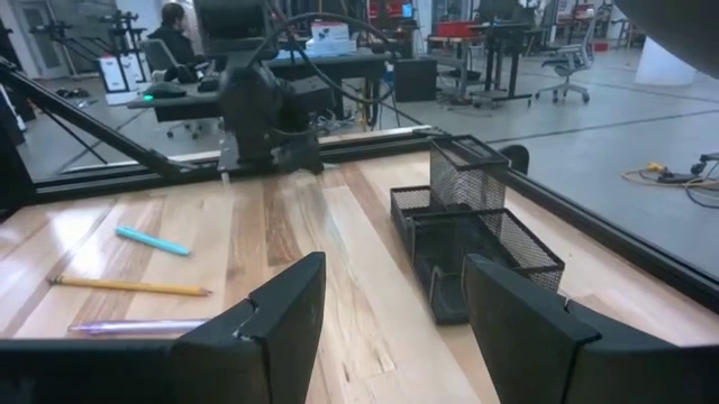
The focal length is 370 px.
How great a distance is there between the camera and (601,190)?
7.980 ft

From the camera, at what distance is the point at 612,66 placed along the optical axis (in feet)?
16.249

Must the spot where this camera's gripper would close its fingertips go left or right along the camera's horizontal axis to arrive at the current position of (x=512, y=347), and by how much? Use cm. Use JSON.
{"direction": "right", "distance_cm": 2.2}

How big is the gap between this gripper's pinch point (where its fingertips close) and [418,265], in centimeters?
27.0

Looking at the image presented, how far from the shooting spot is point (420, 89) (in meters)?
4.854

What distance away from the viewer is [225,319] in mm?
65

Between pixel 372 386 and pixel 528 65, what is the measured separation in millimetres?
5574

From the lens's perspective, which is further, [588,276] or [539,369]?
[588,276]

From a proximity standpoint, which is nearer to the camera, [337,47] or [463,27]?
[337,47]

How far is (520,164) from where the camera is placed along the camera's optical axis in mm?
596

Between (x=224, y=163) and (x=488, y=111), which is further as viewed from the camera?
(x=488, y=111)

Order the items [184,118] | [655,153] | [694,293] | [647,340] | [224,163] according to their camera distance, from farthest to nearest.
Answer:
[655,153]
[184,118]
[224,163]
[694,293]
[647,340]

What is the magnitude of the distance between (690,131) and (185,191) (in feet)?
14.462

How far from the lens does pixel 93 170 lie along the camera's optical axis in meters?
0.648

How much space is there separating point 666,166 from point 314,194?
3.228m

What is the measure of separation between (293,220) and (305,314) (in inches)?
16.21

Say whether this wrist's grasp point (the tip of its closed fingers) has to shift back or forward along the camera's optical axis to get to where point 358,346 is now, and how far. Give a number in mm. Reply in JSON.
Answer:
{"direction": "forward", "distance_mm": 181}

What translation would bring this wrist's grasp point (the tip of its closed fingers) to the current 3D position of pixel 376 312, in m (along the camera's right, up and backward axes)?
(0.004, -0.078, -0.214)

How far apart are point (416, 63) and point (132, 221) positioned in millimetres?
4723

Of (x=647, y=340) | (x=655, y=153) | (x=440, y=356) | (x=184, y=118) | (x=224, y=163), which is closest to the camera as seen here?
(x=647, y=340)

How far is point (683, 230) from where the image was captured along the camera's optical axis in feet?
6.463

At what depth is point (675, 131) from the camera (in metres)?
3.391

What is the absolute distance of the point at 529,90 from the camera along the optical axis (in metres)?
4.642

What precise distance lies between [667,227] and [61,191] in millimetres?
2612

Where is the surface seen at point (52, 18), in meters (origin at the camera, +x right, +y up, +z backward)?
(-3.691, 2.223, -4.328)

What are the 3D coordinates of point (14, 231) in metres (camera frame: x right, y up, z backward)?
(-0.471, -0.038, -0.491)

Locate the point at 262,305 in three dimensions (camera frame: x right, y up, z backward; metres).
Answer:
(-0.019, -0.020, -0.070)
